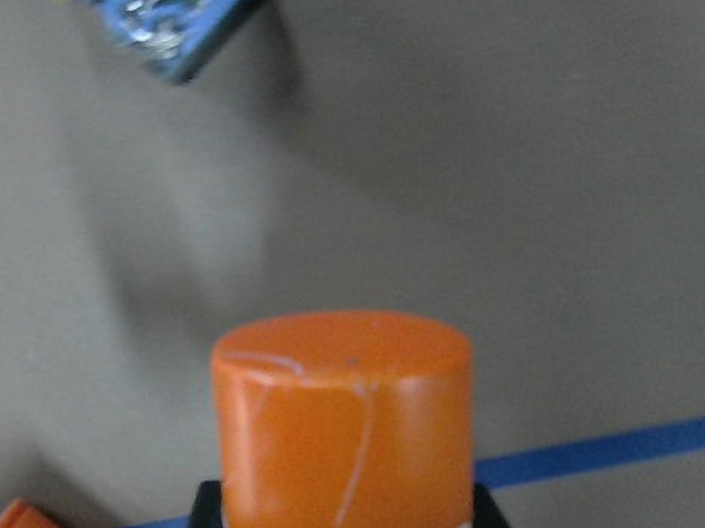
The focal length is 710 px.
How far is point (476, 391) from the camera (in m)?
0.195
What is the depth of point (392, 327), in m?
0.142
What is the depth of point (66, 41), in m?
0.182
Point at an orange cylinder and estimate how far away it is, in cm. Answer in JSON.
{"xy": [342, 405], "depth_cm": 11.3}
